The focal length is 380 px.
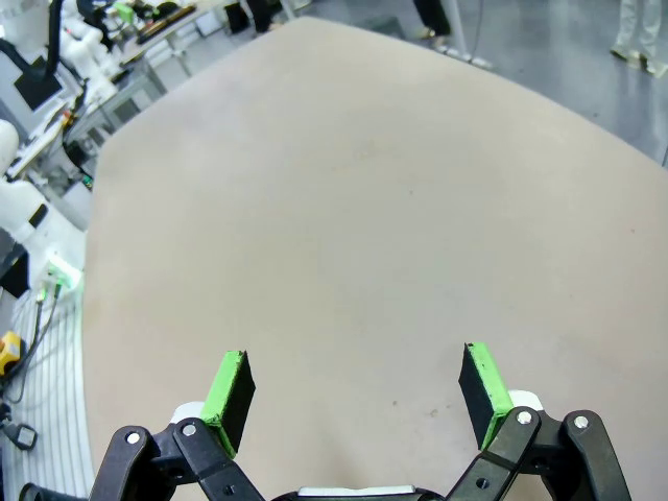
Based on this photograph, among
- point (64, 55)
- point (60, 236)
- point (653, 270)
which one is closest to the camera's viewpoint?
point (653, 270)

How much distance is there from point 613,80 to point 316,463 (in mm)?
2535

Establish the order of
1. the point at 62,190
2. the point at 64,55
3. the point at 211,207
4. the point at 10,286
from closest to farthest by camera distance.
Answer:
the point at 211,207, the point at 64,55, the point at 10,286, the point at 62,190

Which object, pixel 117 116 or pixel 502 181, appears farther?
pixel 117 116

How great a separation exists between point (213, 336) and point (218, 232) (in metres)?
0.129

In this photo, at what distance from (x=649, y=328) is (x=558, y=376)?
7.9 cm

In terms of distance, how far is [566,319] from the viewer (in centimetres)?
22.2

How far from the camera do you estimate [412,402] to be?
0.230m

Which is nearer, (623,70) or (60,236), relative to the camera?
(60,236)

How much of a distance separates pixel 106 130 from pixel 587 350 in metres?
2.419

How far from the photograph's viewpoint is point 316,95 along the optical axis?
51.6 cm

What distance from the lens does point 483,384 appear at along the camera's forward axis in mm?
108

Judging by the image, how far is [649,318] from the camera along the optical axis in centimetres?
19.5

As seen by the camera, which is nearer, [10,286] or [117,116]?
[10,286]

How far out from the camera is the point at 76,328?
0.632 metres

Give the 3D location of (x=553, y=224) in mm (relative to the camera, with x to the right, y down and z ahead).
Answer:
(175, -27, 267)

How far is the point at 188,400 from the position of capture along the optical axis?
286mm

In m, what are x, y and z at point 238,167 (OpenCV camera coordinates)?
(-0.122, -0.117, 0.466)

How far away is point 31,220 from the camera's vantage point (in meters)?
0.589

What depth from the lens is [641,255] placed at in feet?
0.729

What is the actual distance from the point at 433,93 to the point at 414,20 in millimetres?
2826

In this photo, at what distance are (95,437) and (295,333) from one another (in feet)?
0.777

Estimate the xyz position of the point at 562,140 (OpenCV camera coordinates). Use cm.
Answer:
(22.4, -11.7, 31.4)
